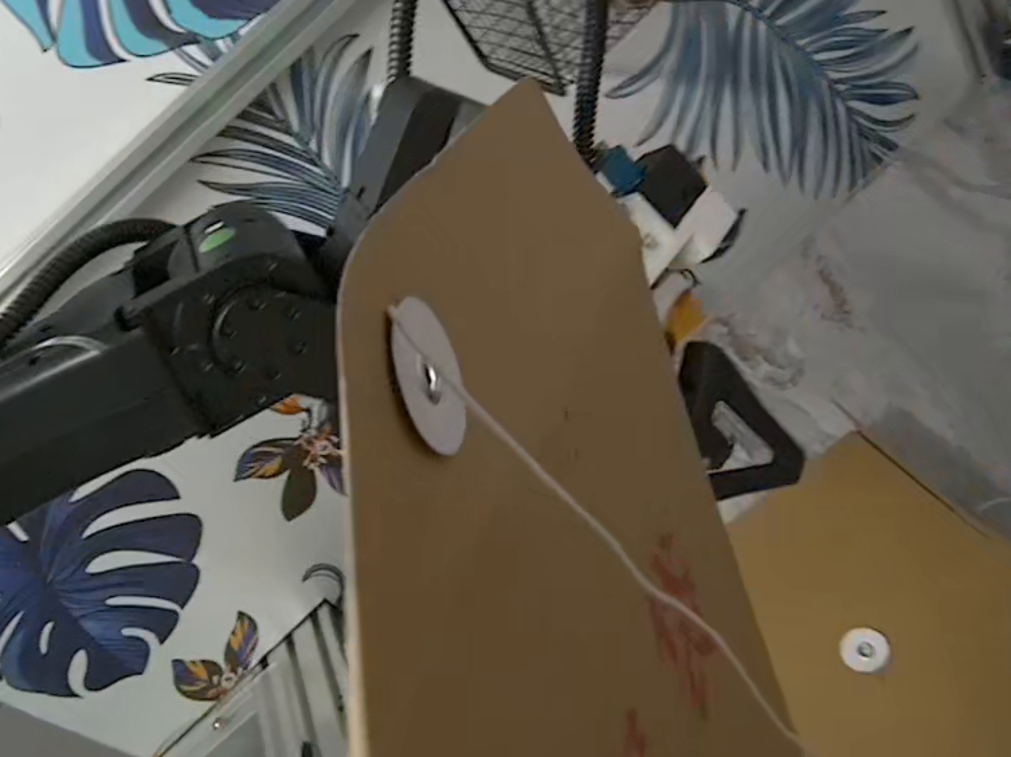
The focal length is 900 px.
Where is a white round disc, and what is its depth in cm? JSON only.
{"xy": [418, 344], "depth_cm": 13.4}
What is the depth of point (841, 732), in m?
0.478
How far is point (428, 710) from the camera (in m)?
0.102
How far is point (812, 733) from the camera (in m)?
0.485
